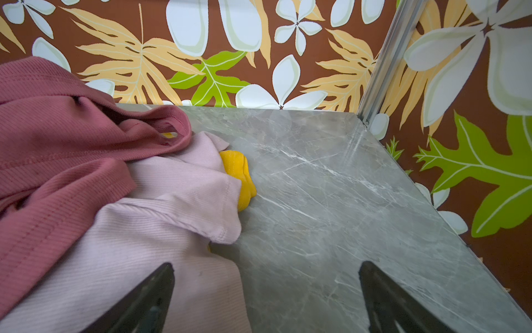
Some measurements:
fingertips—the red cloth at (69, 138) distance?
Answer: about 15.0 centimeters
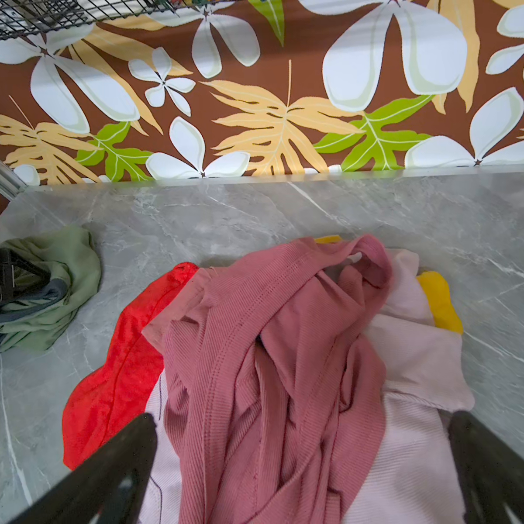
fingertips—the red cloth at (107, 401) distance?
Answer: about 29.1 centimeters
